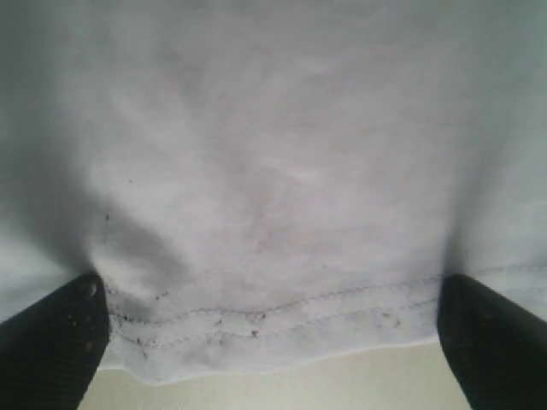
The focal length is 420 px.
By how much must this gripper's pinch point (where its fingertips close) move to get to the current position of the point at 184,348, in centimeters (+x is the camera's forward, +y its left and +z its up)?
(0.3, 2.7, -1.2)

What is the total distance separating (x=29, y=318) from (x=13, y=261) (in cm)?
2.5

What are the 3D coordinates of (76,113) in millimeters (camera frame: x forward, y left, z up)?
(96, 44, 17)

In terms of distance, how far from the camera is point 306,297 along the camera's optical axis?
4.84 inches

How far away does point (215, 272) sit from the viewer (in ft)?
0.388

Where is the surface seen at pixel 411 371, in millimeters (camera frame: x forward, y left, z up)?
(143, -47, -61)

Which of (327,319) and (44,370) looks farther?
(327,319)

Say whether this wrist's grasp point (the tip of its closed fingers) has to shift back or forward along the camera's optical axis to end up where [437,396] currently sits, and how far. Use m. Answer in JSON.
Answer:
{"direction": "forward", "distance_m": 0.027}

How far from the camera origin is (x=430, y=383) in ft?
0.475

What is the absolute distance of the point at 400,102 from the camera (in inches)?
3.90

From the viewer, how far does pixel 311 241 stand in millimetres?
113

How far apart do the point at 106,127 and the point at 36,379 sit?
5.5cm

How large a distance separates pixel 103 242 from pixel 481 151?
0.099m

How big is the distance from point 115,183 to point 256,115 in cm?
3.9

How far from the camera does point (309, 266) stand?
117 mm

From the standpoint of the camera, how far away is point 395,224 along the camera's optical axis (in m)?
0.112

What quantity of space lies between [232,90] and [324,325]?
7.3 centimetres

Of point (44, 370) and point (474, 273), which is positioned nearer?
point (44, 370)

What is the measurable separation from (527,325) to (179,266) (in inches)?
3.32

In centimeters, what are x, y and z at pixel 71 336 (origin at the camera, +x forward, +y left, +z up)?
(10.0, 4.7, -3.5)

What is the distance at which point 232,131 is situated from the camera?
0.100 m

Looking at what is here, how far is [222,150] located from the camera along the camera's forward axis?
102 millimetres

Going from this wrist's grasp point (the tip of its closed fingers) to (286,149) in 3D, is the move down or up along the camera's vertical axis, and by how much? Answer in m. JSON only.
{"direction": "up", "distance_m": 0.044}

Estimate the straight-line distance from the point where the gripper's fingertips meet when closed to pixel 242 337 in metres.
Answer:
0.015

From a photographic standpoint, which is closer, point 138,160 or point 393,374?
point 138,160
